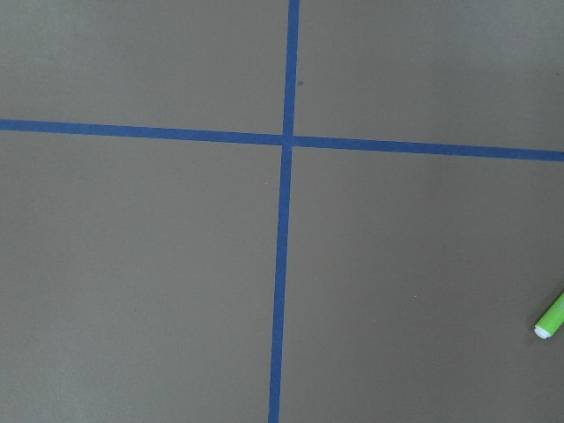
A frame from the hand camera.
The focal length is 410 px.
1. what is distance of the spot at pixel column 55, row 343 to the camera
The camera is 387 mm from the spot at pixel column 55, row 343.
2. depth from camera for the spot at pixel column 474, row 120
Maybe 394 mm.
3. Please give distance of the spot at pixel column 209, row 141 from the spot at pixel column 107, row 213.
Estimated: 118 mm.
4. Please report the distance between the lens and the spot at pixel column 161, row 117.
Approximately 387 mm.
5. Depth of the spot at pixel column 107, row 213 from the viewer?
Roughly 387 mm.
